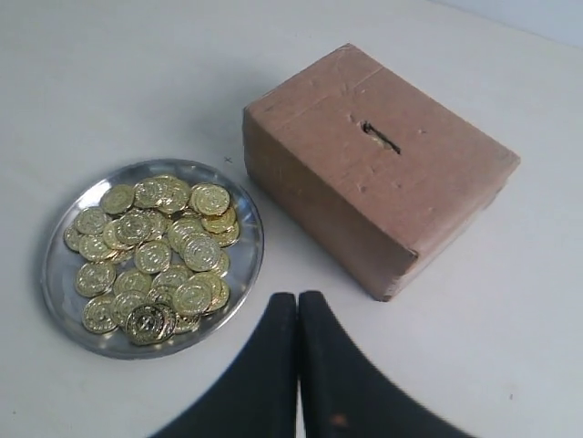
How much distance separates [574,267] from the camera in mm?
422

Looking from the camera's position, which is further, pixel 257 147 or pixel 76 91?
pixel 76 91

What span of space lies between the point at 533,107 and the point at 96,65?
0.527 metres

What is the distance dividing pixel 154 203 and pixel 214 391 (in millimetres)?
388

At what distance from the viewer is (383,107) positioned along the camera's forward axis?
38.9cm

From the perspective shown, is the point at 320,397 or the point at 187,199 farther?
the point at 187,199

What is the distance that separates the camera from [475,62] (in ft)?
1.879

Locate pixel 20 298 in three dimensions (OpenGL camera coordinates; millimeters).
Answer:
(-240, -86, -404)

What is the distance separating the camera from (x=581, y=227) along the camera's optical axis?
1.461ft

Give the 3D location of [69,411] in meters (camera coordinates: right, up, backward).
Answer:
(-0.173, -0.165, -0.357)

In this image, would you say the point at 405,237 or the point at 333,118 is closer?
the point at 405,237

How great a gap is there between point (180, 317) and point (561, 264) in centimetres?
35.3

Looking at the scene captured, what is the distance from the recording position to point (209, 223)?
436 mm

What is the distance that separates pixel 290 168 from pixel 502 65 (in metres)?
0.360

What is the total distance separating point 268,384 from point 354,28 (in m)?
0.595

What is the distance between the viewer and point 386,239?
1.067 ft

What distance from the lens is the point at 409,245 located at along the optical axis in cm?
31.7

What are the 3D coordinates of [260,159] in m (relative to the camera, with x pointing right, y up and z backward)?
(-0.027, 0.040, -0.414)

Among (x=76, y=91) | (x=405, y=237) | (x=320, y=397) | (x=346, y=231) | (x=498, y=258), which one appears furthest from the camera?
(x=76, y=91)

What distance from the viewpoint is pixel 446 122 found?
0.381 meters

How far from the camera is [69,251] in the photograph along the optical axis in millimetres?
423

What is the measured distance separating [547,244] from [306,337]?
1.380ft

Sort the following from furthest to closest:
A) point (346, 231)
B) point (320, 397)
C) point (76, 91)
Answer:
point (76, 91), point (346, 231), point (320, 397)
